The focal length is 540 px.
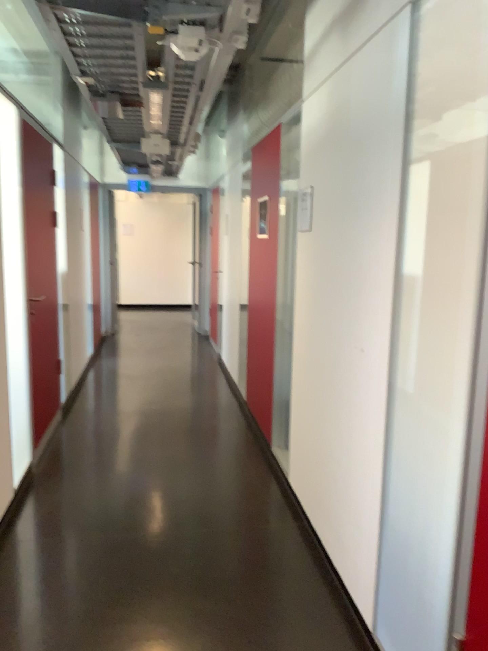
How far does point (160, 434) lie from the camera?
399cm

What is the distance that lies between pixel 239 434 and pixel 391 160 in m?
2.71

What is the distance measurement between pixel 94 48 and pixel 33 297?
4.78 ft

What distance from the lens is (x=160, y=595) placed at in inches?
87.4

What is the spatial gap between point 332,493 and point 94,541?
45.7 inches

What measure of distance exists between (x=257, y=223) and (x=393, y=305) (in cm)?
248

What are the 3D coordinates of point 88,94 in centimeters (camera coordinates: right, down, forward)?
(-97, -142, 337)

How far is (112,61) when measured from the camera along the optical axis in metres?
2.74

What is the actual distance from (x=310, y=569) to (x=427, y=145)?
72.2 inches

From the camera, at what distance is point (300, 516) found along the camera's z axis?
285 centimetres

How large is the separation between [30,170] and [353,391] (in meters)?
2.37

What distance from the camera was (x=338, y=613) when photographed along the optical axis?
2.14 m

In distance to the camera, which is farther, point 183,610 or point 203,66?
point 203,66

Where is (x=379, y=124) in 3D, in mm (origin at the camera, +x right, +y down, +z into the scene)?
(448, -667, 1827)

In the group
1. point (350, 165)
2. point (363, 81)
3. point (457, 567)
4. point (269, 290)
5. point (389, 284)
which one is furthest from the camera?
point (269, 290)

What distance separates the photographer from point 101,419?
427 centimetres

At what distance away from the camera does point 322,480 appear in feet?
8.11

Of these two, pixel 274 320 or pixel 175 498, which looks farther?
pixel 274 320

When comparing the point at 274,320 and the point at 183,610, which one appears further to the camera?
the point at 274,320

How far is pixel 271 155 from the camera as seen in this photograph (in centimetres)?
370

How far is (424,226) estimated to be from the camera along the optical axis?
5.14ft

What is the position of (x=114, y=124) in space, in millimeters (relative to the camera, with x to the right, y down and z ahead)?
(-1018, -1549, 4246)

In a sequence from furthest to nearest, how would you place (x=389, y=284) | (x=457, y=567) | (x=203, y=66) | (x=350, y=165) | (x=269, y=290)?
(x=269, y=290) > (x=203, y=66) > (x=350, y=165) > (x=389, y=284) > (x=457, y=567)
